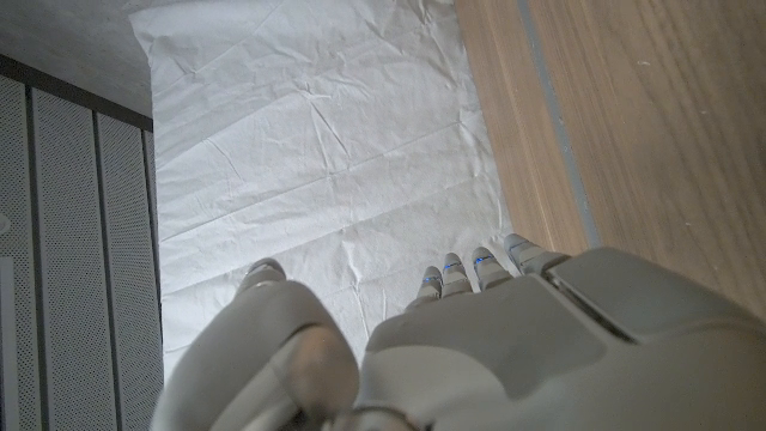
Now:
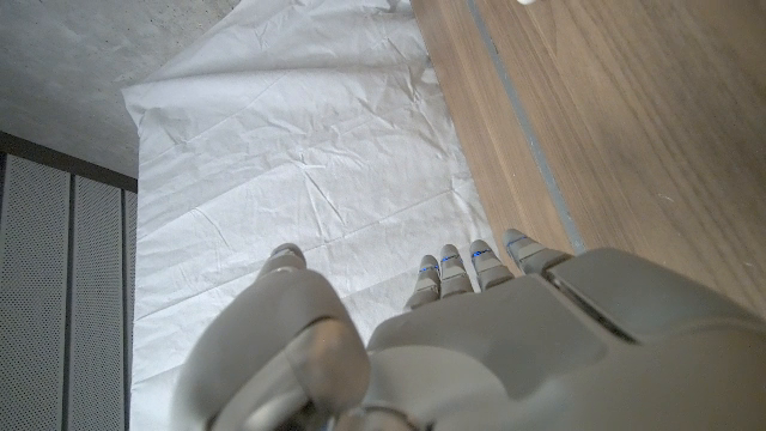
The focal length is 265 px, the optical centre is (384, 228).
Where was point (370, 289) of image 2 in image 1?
[372, 219]
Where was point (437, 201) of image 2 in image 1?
[443, 134]
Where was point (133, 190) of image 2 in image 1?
[151, 128]
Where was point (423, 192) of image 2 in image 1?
[429, 124]
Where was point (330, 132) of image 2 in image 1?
[337, 59]
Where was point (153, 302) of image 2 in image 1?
[174, 226]
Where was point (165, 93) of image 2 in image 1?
[172, 20]
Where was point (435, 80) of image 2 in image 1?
[449, 1]
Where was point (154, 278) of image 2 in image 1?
[174, 205]
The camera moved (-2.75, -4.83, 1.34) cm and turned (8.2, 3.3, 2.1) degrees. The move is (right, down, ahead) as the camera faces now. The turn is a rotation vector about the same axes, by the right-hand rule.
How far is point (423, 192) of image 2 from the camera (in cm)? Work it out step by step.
In image 1: (429, 124)
Lens distortion: small, but non-square pixels can throw off triangulation
Depth by eye ≈ 55.9 cm
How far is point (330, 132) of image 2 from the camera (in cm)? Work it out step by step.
In image 1: (337, 59)
Lens distortion: small, but non-square pixels can throw off triangulation
Depth by eye ≈ 60.9 cm
